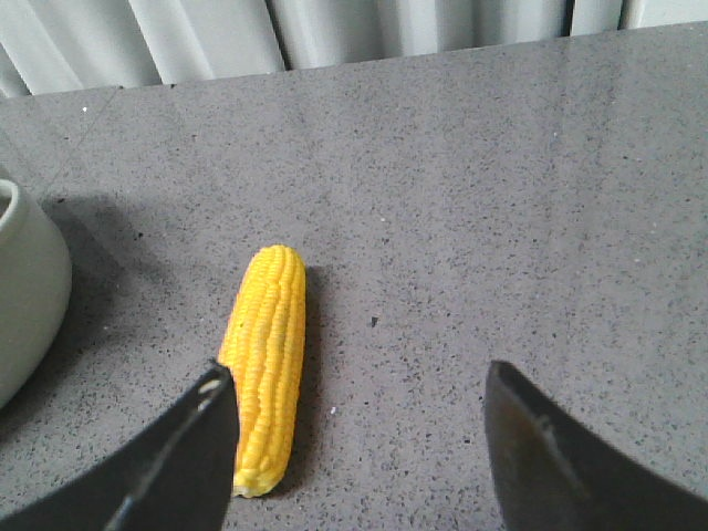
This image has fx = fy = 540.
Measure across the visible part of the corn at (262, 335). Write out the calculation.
Physical span ~ 15.3 cm
Edges: (245, 497), (272, 247)
Span in pixels = sqrt((272 - 245)**2 + (497 - 247)**2) = 251 px
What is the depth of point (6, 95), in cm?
69.1
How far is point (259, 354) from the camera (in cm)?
29.7
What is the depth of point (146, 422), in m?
0.336
